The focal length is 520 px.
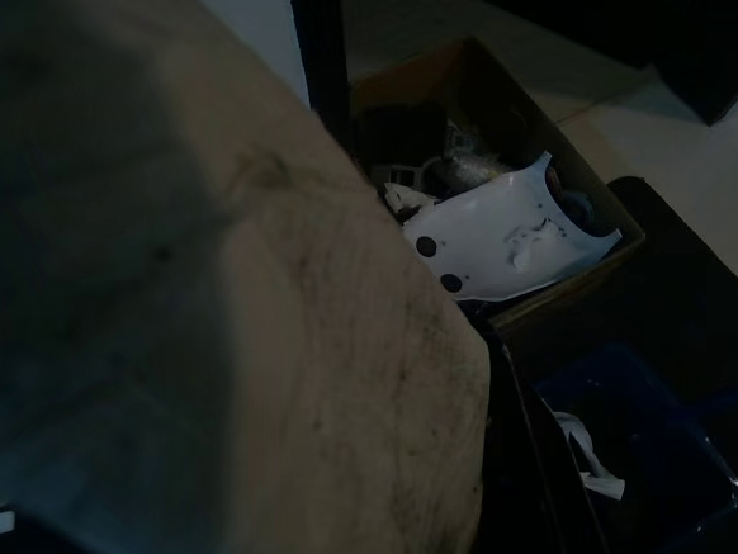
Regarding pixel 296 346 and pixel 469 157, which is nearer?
pixel 296 346

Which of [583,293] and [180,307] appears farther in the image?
[583,293]

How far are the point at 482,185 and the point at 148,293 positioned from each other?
0.721m

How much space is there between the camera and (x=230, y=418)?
0.217ft

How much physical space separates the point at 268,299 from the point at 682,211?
1000 millimetres

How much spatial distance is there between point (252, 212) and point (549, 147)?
2.587 ft

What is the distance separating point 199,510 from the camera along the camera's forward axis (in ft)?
0.206

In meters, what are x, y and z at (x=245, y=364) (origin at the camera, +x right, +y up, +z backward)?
(-0.016, -0.011, -0.067)

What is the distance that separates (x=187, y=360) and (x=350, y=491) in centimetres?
3.1

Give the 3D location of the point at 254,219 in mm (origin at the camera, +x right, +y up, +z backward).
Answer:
(-15, 7, -66)

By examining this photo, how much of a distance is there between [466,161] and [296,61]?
19.46 inches

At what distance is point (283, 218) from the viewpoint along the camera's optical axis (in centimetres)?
6.9

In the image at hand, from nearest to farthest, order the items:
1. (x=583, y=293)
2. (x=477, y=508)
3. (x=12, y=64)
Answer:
(x=12, y=64)
(x=477, y=508)
(x=583, y=293)

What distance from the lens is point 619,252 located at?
2.199 feet

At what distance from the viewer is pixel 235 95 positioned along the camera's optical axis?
0.213 feet

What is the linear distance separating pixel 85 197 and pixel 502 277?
0.666m

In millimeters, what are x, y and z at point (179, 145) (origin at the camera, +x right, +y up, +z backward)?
(-21, 15, -58)

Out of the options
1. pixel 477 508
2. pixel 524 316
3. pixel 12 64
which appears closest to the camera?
pixel 12 64

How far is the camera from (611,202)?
0.707 meters

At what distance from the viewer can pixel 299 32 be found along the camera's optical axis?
30.8 cm

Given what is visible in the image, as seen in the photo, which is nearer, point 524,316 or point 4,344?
point 4,344

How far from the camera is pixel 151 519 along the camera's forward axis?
2.34 inches

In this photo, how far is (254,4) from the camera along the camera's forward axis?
28.6 centimetres
